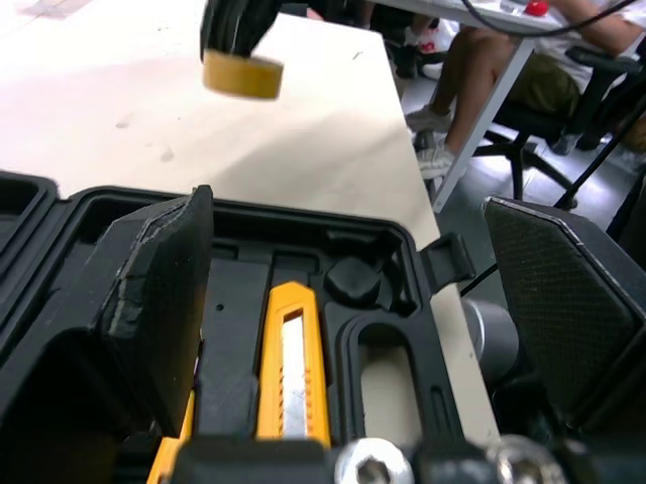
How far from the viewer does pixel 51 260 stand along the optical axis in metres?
0.178

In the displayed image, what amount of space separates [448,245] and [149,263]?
0.561ft

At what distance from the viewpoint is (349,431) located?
14.9 centimetres

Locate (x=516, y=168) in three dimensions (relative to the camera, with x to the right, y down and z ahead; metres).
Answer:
(0.688, -0.257, 1.408)

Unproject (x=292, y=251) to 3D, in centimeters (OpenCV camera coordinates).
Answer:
(-1.7, 0.6, 22.2)

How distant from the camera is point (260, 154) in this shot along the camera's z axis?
31.8 cm

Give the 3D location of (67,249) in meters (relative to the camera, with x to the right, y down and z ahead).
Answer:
(-0.119, 0.004, 0.184)

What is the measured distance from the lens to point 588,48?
1062 mm

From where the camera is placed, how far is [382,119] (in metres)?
0.415

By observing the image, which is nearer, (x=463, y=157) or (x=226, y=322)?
(x=226, y=322)

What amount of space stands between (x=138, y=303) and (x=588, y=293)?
0.229 ft

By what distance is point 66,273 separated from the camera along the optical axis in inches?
6.96

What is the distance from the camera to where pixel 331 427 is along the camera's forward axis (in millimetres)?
152

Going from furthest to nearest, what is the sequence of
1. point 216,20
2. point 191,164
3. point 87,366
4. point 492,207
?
point 191,164
point 216,20
point 492,207
point 87,366

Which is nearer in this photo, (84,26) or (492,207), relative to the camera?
(492,207)

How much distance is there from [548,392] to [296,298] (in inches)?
5.21

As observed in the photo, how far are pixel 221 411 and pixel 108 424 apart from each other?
0.314ft

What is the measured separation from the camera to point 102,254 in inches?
2.46

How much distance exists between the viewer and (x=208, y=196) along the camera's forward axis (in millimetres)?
97

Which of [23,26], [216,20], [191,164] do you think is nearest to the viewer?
[216,20]

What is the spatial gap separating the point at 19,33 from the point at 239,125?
259mm

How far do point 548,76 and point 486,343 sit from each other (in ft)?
3.604

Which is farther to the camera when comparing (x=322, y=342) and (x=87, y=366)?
(x=322, y=342)
